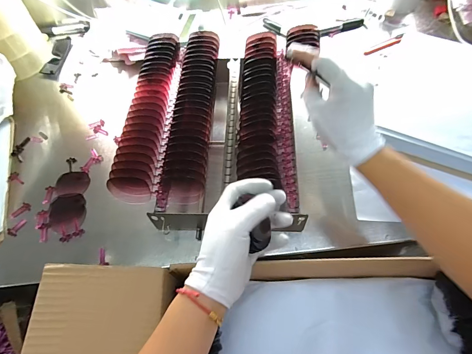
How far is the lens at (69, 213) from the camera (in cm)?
47.8
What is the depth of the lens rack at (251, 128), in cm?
46.1
